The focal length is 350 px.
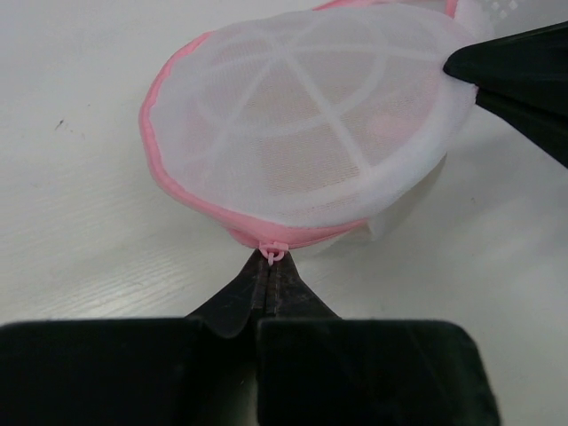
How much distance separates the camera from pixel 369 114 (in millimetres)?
155

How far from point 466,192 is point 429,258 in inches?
2.74

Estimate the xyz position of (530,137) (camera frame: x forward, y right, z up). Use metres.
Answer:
(0.141, 0.100, 0.033)

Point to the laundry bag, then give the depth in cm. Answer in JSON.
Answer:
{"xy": [311, 133], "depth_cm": 15.6}

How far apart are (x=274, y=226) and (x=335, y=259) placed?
0.483 ft

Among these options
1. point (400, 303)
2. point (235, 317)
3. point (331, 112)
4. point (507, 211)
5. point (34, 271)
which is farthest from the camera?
point (507, 211)

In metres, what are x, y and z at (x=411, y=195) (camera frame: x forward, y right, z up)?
(0.286, 0.103, 0.018)

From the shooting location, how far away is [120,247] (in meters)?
0.239

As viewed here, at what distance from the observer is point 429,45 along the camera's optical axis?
0.534 ft

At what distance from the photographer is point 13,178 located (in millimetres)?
235

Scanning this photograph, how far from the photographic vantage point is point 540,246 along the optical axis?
0.983 ft

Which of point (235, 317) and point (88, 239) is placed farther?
point (88, 239)

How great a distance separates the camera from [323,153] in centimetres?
14.9

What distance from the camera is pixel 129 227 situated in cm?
24.2

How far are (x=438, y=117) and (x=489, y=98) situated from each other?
0.89 inches

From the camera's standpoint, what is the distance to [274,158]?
0.149 meters

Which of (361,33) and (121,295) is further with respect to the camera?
(121,295)

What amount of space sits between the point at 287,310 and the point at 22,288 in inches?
8.83
